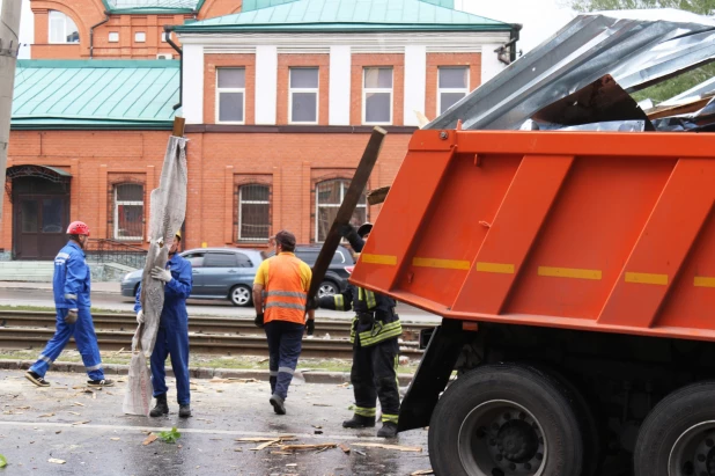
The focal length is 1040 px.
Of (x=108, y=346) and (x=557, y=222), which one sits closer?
(x=557, y=222)

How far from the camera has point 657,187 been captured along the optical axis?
565 centimetres

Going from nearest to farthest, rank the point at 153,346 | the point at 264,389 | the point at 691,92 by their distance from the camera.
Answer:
the point at 691,92 → the point at 153,346 → the point at 264,389

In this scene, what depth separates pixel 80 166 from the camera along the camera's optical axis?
3428 centimetres

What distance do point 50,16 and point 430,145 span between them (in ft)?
191

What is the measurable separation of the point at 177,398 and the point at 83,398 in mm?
1341

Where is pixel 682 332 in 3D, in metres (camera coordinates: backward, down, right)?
(-5.49, 0.50, 1.72)

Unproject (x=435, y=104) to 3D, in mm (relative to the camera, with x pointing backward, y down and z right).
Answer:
(-32844, -4221, 2478)

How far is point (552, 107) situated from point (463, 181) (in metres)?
0.73

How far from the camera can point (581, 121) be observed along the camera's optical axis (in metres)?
6.36

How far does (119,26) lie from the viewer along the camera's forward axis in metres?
60.1

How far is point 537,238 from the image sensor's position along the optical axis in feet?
19.6

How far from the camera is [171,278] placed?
9500 millimetres

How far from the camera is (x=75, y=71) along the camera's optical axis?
39.9 meters

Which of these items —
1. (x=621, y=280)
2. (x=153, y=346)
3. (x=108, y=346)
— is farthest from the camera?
(x=108, y=346)

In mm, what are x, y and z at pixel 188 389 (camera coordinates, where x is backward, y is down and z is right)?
(-9570, 1401, -1567)

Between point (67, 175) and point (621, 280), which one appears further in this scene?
point (67, 175)

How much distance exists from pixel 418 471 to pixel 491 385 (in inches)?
58.1

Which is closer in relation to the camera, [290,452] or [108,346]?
[290,452]

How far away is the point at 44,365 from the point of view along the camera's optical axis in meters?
11.0

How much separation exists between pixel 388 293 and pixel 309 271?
11.9 ft

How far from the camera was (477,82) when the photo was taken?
32781 millimetres

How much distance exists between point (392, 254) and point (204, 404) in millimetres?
4451
